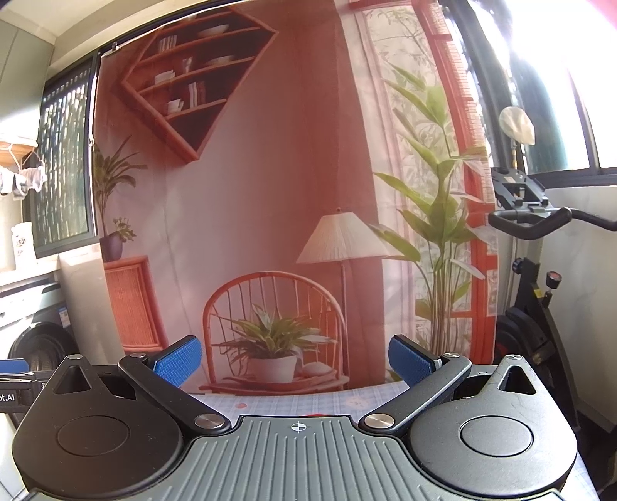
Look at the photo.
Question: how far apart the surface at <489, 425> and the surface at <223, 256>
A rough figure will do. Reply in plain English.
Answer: Estimated: 0.76 m.

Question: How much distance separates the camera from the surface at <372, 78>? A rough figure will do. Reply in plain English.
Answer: About 0.66 m from the camera.

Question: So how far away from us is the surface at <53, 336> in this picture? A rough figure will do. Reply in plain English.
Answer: The camera is 1.05 m from the surface at <53, 336>.

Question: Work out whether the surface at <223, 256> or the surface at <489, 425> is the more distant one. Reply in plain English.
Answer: The surface at <223, 256> is the farther one.

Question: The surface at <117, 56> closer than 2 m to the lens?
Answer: Yes

